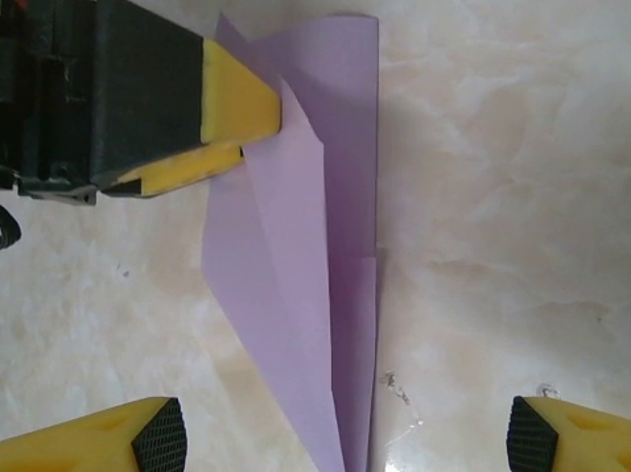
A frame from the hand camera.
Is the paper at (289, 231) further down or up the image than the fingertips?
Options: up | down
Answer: up
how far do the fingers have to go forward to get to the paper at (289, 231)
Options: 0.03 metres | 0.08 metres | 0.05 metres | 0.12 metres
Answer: 0.12 metres
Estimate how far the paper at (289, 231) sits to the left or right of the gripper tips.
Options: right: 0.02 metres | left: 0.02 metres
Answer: left: 0.02 metres
